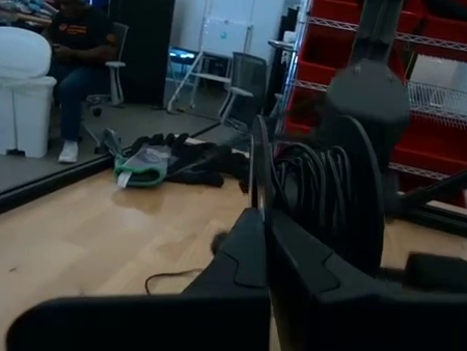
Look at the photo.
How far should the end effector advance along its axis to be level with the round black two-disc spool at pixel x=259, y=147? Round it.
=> 1 inch.
